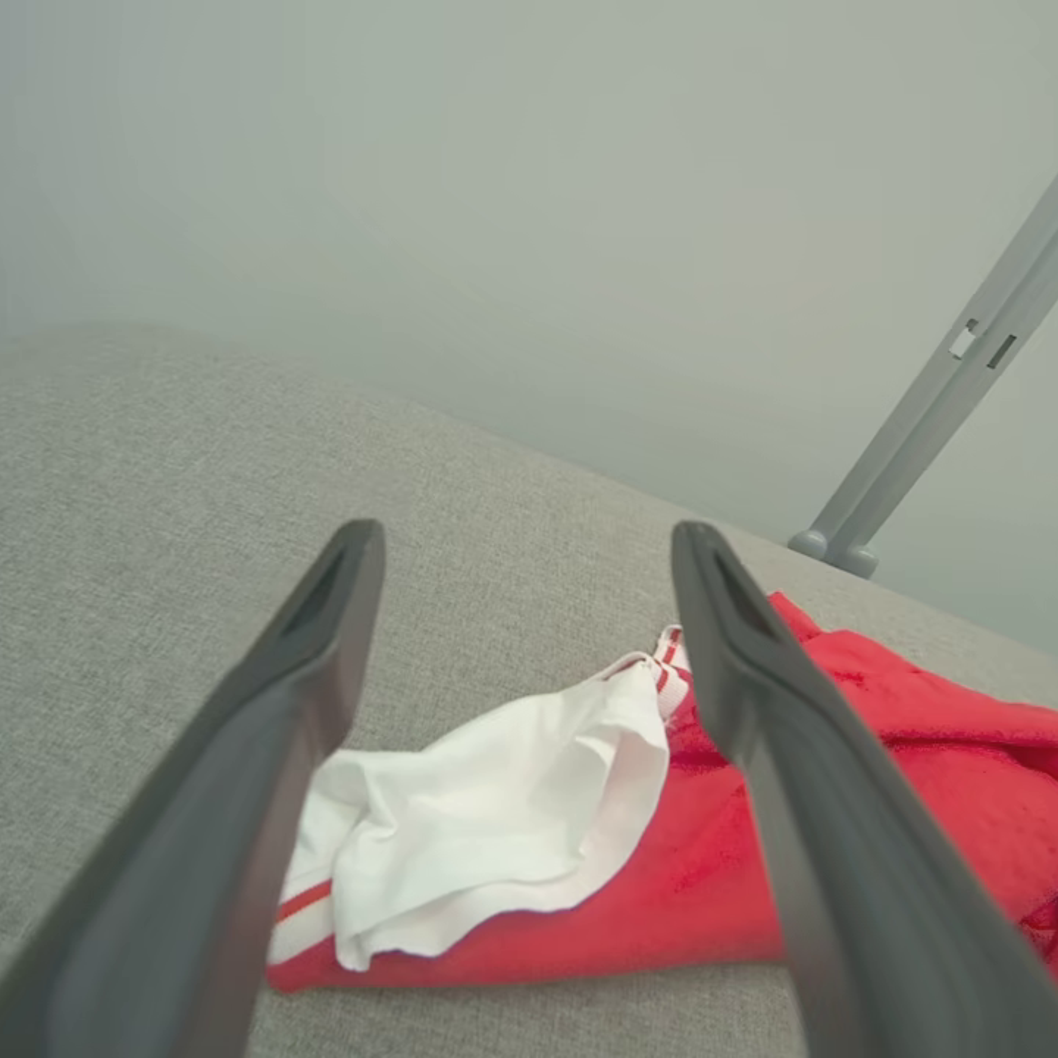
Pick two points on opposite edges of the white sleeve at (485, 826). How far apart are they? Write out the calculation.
Real size: about 5.2 cm
Opposite edges: (450, 732), (516, 909)
Size in the image = sqrt((516 - 450)^2 + (909 - 732)^2) = 189 px
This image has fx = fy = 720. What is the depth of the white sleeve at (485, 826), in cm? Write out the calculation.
Distance = focal length * real size / size in the image = 720 * 5.2 / 189 = 19.8 cm
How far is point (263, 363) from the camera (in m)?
0.440
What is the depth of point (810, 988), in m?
0.062
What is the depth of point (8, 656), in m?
0.227
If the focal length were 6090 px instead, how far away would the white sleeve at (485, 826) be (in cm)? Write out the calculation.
Distance = focal length * real size / size in the image = 6090 * 5.2 / 189 = 167.6 cm
